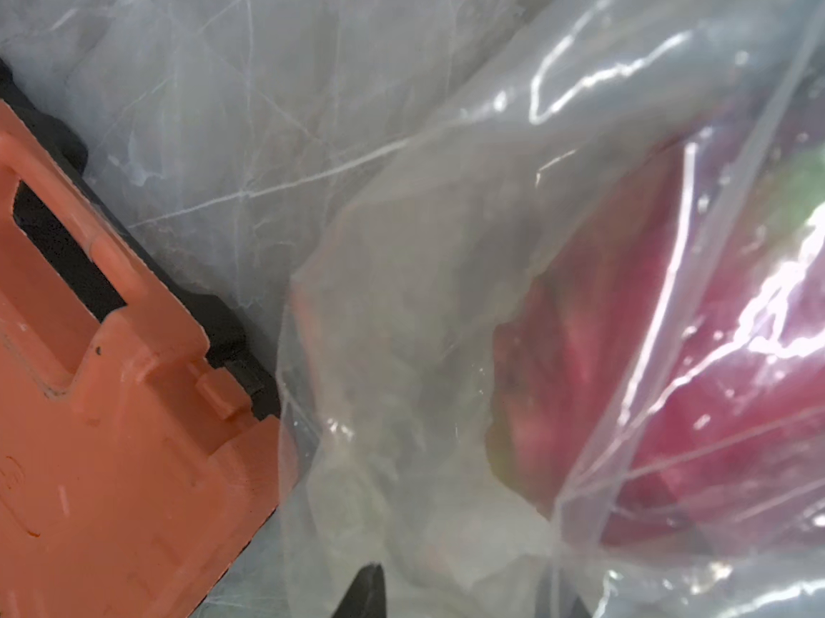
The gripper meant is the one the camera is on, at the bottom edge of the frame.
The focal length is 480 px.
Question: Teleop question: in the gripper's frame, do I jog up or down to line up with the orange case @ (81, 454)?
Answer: down

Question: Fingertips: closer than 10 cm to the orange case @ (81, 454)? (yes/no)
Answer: no

